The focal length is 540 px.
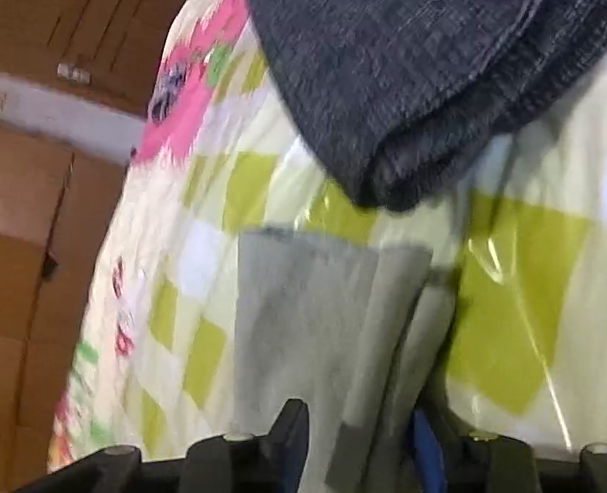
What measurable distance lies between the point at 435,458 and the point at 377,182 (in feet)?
0.25

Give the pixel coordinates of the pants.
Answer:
(320, 306)

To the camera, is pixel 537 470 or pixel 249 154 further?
pixel 249 154

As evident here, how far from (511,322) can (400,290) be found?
29mm

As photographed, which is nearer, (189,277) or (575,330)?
(575,330)

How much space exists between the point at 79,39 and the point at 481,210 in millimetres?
2852

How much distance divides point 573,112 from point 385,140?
5.1 centimetres

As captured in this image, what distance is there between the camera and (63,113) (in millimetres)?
2534

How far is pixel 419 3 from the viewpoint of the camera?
15.3 centimetres

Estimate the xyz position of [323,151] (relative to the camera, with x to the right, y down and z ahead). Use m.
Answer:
(0.006, -0.029, 0.164)

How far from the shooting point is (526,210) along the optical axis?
134 mm

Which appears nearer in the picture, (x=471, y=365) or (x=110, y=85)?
(x=471, y=365)

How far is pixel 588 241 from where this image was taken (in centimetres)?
11.2

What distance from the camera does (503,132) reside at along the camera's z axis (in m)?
0.15

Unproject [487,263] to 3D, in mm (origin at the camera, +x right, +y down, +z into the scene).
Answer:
(50, 4, 140)

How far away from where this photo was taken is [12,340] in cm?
209.6

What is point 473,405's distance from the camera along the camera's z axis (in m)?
0.13

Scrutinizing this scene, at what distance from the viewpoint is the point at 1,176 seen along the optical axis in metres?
2.00
